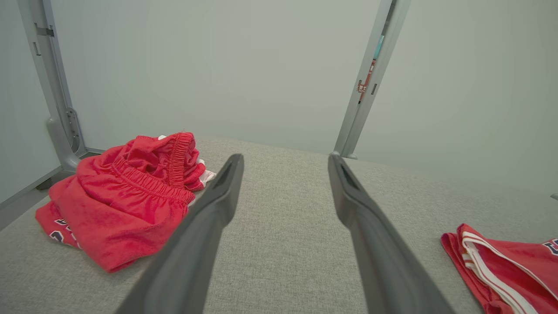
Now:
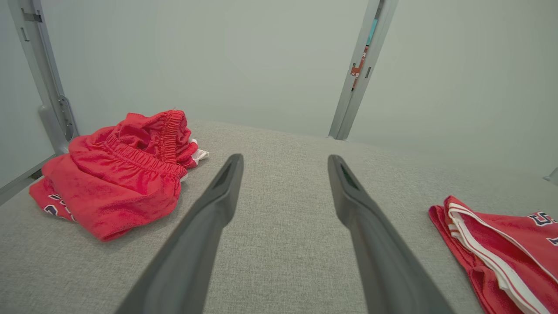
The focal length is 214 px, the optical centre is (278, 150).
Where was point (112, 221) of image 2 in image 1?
[119, 252]
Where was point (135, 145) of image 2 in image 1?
[143, 169]
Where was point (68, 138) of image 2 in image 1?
[74, 150]
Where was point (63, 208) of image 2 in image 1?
[69, 235]
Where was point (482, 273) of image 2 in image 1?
[498, 308]
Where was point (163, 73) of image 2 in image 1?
[171, 88]
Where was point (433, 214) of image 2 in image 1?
[446, 243]
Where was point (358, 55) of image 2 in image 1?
[365, 69]
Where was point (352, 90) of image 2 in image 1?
[359, 102]
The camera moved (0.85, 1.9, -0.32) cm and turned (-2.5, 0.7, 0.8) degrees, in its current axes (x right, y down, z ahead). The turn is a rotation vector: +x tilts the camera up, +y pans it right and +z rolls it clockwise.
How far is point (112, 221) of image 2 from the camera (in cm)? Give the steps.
Same point in image 1: (119, 252)
Lens distortion: small
Without the rotation = (119, 252) rotated by (2.5, -0.7, -0.8) degrees = (119, 244)
Shift in y = 244 - 221 = 23 px
Pixels from centre = 244 - 150 = 94 px
Depth = (focal length * move down - pixels from centre * move ahead) / shift = (214 * 1.9 - 94 * (-0.32)) / 23 = (406.6 - (-30.08)) / 23 = 436.68 / 23 = 19.0 cm
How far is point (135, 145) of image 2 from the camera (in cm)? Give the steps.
Same point in image 1: (143, 169)
Lens distortion: small
Without the rotation = (143, 169) rotated by (2.5, -0.7, -0.8) degrees = (140, 162)
Shift in y = 162 - 145 = 17 px
Pixels from centre = 162 - 150 = 12 px
Depth = (focal length * move down - pixels from centre * move ahead) / shift = (214 * 1.9 - 12 * (-0.32)) / 17 = (406.6 - (-3.84)) / 17 = 410.44 / 17 = 24.1 cm
